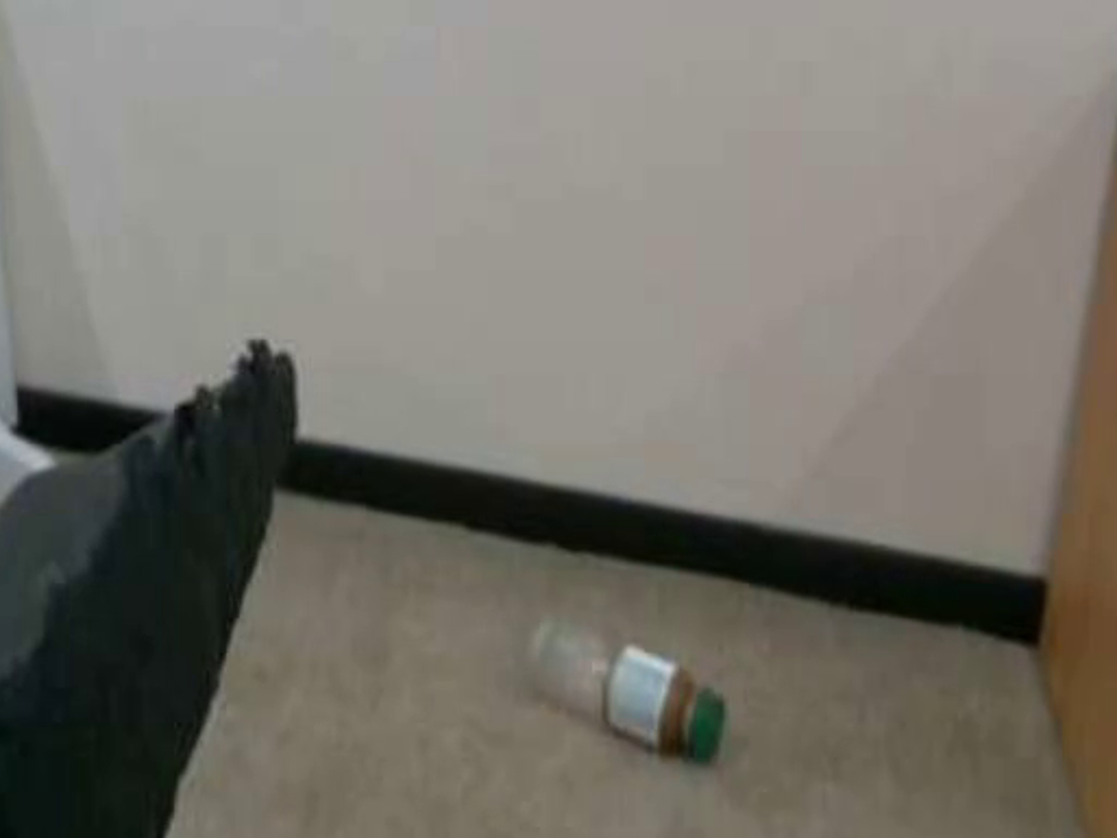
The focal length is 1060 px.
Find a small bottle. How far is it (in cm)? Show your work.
Location: (647, 699)
Endpoints: (532, 646), (722, 733)
Span in the image = √((722 − 532)² + (733 − 646)²) = 209 px
True span ≈ 18.1 cm
Distance from the camera = focal length × true span ÷ span in the image = 1060 × 18.1 ÷ 209 = 91.8 cm
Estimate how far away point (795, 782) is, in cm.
84.2
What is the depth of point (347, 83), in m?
1.016
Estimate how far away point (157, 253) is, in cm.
109.9
